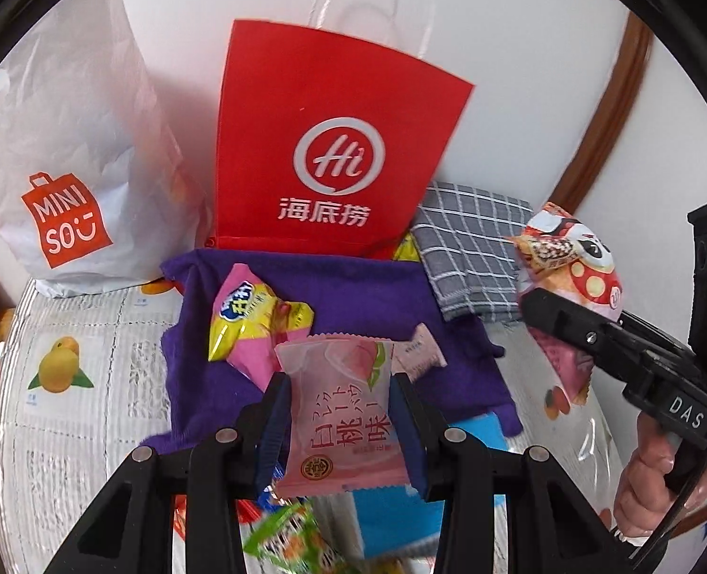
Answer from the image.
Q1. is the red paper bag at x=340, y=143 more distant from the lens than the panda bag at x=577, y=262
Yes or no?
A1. yes

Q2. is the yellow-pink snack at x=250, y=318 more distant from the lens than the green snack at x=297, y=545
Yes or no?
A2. yes

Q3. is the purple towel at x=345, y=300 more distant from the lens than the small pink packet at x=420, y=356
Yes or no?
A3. yes

